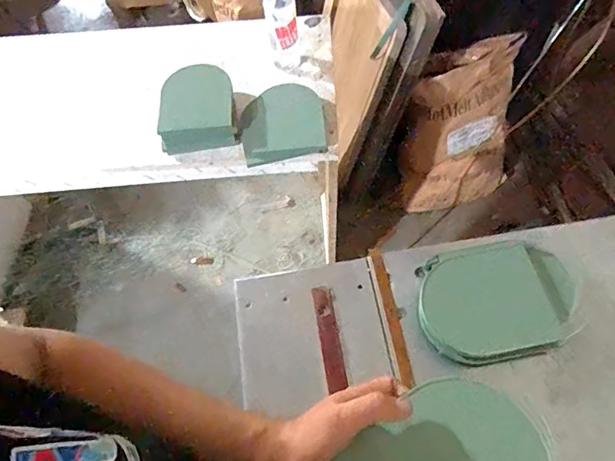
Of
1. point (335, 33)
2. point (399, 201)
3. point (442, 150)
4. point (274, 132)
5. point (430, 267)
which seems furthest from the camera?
point (399, 201)

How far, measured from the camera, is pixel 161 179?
1334 millimetres

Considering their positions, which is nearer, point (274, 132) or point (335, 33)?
point (274, 132)

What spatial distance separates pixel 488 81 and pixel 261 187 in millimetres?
886

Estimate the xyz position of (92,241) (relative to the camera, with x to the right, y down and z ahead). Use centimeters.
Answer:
(-79.6, 3.9, 169.8)

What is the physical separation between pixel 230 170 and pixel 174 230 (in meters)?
0.564

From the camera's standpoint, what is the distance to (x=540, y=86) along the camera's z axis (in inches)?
54.13

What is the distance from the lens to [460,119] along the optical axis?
4.700ft

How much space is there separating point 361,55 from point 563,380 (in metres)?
1.046

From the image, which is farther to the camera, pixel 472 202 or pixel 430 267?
pixel 472 202

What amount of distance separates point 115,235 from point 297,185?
71.4 centimetres

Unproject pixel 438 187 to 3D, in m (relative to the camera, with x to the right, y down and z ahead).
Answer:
(0.461, -0.151, 1.621)

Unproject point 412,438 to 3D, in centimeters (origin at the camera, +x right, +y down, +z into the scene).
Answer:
(9.5, 18.9, 41.7)

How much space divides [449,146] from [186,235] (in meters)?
0.998

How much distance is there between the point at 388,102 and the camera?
1.366 m

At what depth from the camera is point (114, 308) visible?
1.648m

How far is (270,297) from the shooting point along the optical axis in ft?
2.392

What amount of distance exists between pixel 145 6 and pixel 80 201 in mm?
1224

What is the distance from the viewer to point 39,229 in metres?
1.711

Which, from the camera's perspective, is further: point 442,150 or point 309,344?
point 442,150

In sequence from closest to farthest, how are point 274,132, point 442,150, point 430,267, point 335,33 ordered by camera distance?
point 430,267 → point 274,132 → point 335,33 → point 442,150

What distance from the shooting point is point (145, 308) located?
5.440ft

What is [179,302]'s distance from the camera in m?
1.666
